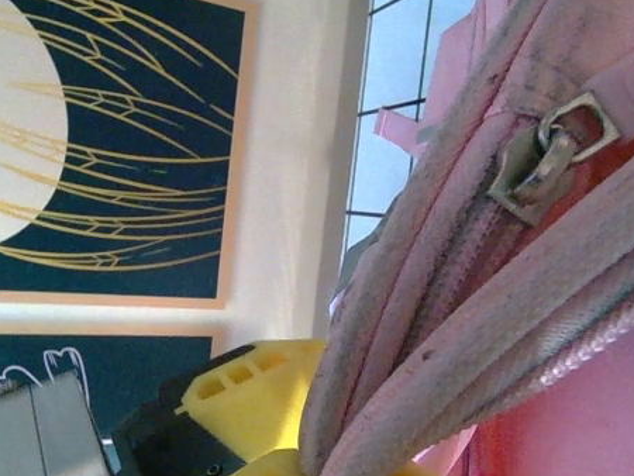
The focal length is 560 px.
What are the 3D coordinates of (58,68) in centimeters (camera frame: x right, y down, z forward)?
(-24.3, -15.9, 53.1)

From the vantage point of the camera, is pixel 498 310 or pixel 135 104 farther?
pixel 135 104

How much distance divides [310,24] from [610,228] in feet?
2.003

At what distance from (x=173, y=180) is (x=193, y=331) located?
0.541 feet

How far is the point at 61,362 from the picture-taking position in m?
0.552

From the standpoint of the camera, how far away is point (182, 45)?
1.894ft

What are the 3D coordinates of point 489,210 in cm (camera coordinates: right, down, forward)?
(2.7, -0.4, 8.9)

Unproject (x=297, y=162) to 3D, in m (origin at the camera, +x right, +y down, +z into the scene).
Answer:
(-0.022, -0.084, 0.640)

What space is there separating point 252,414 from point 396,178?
0.354 metres

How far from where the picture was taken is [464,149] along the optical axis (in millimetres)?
88

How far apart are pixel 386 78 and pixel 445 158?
1.563 ft

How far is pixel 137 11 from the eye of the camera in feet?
1.826

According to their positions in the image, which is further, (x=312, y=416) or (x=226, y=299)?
(x=226, y=299)

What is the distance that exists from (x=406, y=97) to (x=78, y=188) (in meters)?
0.325

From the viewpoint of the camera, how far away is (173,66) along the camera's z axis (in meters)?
0.576

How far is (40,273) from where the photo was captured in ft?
1.764

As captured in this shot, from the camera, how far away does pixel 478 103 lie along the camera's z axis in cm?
9.0

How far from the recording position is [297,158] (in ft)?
2.097

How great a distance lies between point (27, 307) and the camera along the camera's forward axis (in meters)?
0.535

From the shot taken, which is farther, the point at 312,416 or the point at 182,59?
the point at 182,59
